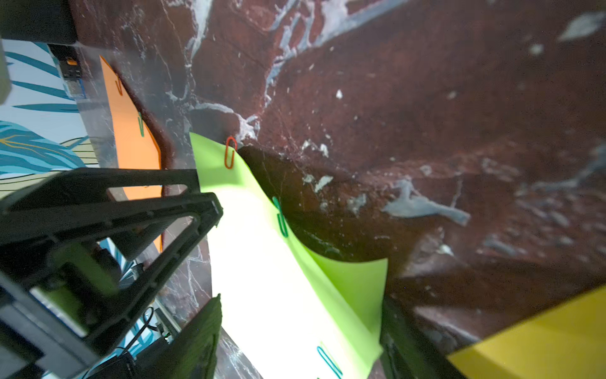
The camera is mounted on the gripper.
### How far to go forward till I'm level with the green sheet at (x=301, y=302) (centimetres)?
~2.2 centimetres

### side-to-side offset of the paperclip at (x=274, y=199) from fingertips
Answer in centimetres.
Left by 1.4 centimetres

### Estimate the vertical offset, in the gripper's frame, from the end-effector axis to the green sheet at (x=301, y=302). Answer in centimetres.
Down by 2.6 centimetres

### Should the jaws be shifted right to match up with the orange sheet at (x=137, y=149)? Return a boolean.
False

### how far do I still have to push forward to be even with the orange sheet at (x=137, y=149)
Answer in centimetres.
~18.1 centimetres

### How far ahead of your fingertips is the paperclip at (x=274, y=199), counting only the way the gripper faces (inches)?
~1.7 inches

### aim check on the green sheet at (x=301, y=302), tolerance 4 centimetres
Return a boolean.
True

